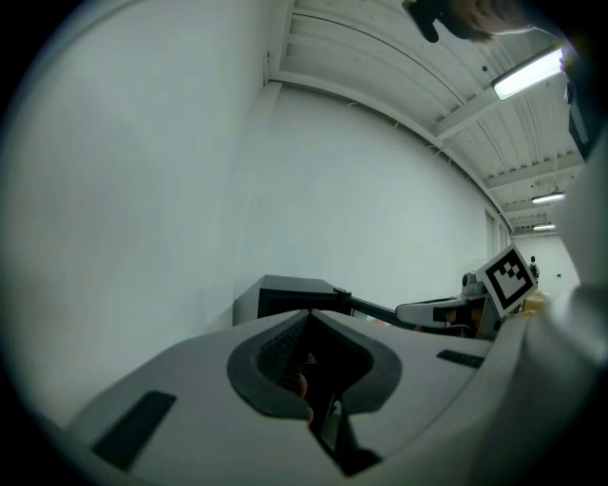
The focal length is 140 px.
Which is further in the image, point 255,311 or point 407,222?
point 407,222

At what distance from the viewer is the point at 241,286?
84.1 cm

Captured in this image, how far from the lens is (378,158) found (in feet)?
3.660

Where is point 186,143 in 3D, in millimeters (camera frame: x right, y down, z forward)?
(-431, -348, 366)

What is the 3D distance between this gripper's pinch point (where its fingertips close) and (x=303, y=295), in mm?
492

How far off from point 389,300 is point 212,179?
149.2 centimetres

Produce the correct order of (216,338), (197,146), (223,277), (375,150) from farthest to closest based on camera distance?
(375,150), (223,277), (197,146), (216,338)

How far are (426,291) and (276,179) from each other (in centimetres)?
170.4

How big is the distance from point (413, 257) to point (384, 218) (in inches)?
19.10

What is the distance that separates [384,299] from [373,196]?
0.842m

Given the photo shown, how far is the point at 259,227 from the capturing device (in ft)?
2.902

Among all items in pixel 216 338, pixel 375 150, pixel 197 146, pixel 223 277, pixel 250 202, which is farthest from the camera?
pixel 375 150

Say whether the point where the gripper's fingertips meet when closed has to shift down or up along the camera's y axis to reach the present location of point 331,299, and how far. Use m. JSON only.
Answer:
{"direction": "down", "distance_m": 0.204}

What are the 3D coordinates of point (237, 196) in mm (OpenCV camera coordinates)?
(-430, -269, 811)

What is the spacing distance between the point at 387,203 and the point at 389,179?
0.243 m

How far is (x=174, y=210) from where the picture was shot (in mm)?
400

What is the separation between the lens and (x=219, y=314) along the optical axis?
73.4 cm

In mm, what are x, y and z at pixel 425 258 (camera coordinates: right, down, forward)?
(1155, 177, 1172)

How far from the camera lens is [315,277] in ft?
3.089

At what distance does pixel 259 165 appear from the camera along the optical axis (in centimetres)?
90.2

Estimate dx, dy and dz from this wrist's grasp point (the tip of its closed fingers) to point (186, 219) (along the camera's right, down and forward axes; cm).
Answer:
(-50.5, -14.0, 37.9)

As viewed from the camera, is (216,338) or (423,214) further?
(423,214)

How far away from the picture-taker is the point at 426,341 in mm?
52

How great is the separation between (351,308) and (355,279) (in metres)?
0.489

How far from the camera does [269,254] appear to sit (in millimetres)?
888

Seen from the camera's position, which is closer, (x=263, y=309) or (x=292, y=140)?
(x=263, y=309)

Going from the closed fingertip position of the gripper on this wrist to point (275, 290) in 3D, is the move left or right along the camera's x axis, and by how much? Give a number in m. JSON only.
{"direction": "left", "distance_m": 0.132}
